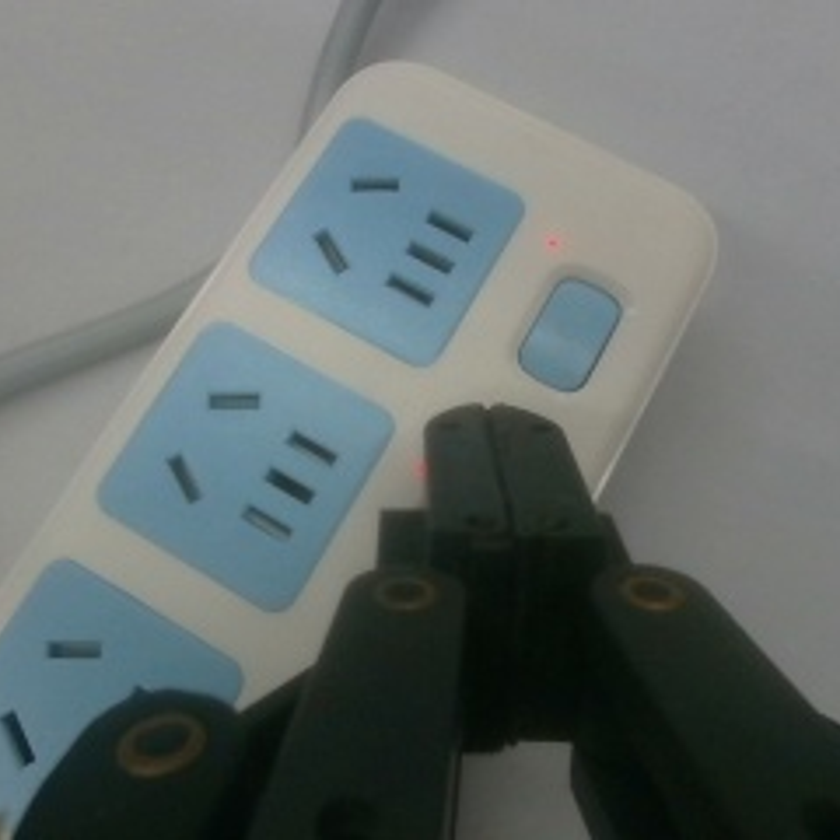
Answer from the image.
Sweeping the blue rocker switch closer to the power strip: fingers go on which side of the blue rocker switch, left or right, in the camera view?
right
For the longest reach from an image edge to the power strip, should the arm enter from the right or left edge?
right
